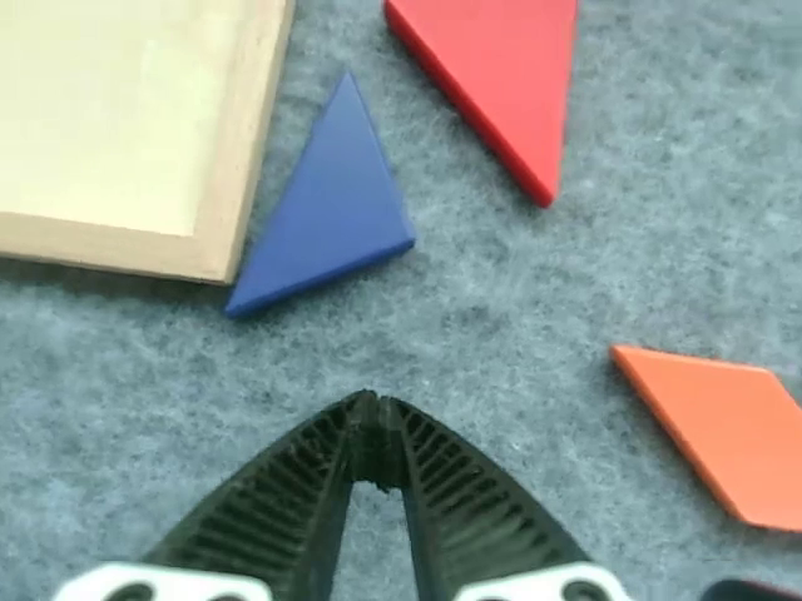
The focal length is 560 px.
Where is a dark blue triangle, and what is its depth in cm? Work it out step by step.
Location: (338, 222)
Endpoints: (285, 192), (404, 251)
Apparent size = √((404 - 285)² + (251 - 192)²) = 133 px
Actual size ≈ 3.2 cm
Depth = focal length × actual size / apparent size = 560 × 3.2 / 133 = 13.5 cm
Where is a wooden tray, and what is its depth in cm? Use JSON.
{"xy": [138, 103], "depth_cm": 14.4}
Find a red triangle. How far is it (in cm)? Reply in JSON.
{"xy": [496, 55], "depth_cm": 14.2}
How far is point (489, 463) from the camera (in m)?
0.099
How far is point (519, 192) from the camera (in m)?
0.146
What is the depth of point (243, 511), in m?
0.087
